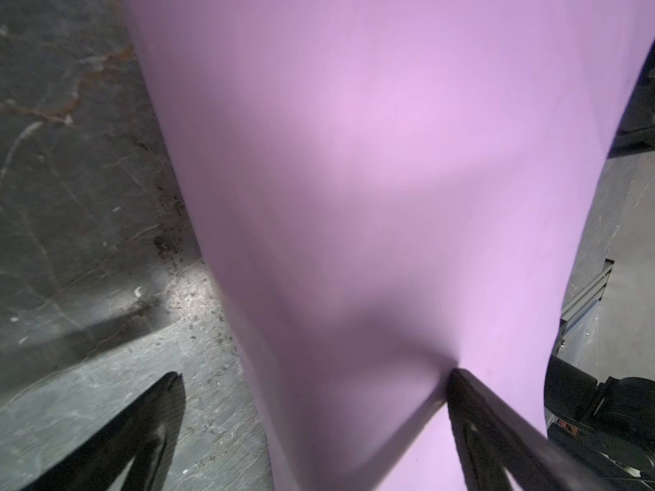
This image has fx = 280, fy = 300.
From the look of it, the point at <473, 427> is 0.08 m from the camera.
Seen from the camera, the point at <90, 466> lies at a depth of 0.06 m.
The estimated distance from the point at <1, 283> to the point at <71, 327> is 0.02 m.
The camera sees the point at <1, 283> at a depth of 0.08 m.
